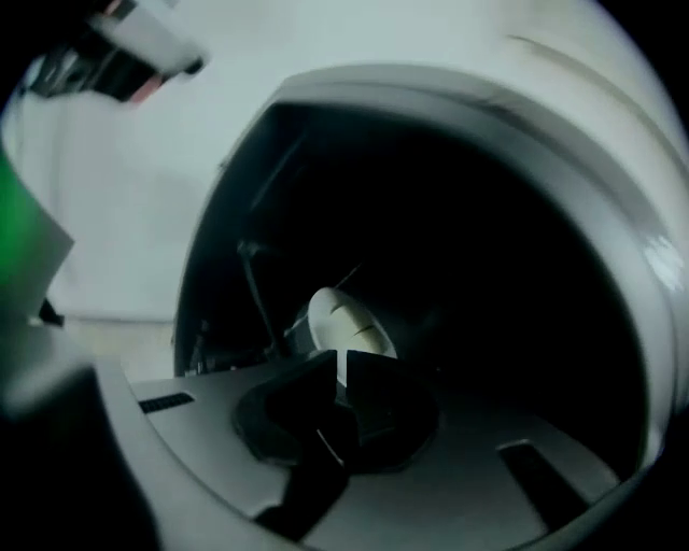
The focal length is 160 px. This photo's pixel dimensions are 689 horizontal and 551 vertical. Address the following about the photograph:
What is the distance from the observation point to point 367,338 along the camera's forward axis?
5.81 inches
